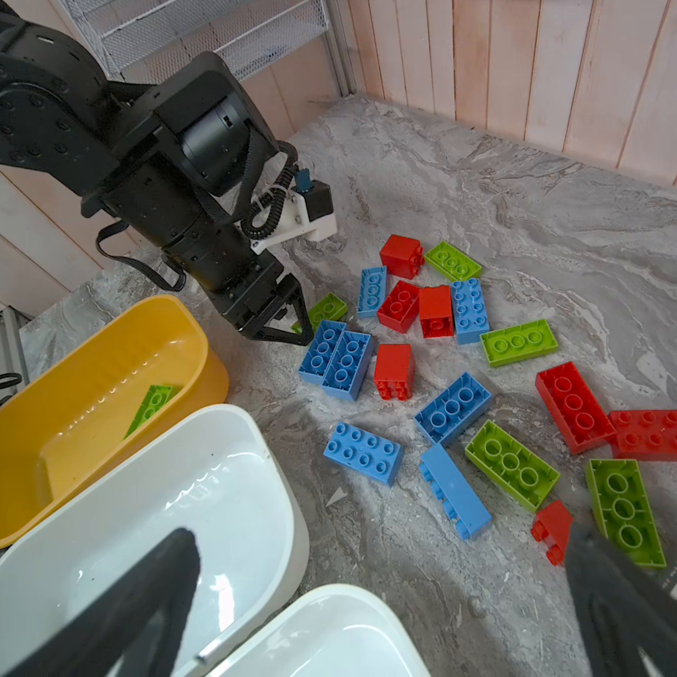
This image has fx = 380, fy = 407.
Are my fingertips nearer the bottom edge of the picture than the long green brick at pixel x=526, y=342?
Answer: Yes
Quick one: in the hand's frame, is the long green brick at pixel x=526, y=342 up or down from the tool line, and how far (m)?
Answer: Down by 0.08 meters
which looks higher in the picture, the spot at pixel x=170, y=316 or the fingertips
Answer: The spot at pixel x=170, y=316
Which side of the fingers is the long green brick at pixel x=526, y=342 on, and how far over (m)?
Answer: Right by 0.15 meters
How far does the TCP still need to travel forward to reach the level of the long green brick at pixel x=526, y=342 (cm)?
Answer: Approx. 26 centimeters
